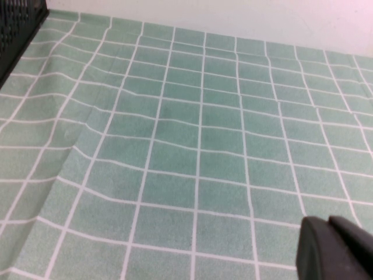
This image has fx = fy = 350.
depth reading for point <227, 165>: 291 mm
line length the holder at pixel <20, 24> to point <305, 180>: 318 mm
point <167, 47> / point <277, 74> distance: 132 mm
